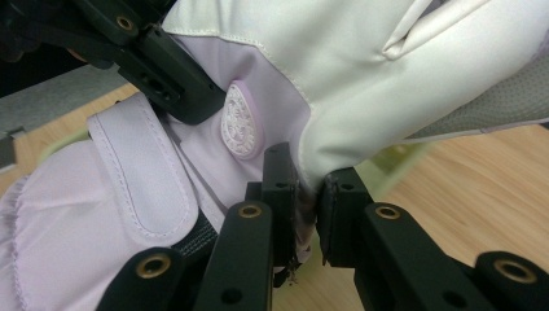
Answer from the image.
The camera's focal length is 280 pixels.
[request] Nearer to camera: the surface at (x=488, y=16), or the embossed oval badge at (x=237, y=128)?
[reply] the surface at (x=488, y=16)
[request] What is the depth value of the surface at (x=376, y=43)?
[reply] roughly 78 mm
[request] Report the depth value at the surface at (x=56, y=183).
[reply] roughly 165 mm
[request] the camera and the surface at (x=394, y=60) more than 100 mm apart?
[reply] no
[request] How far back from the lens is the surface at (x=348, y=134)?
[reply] roughly 89 mm
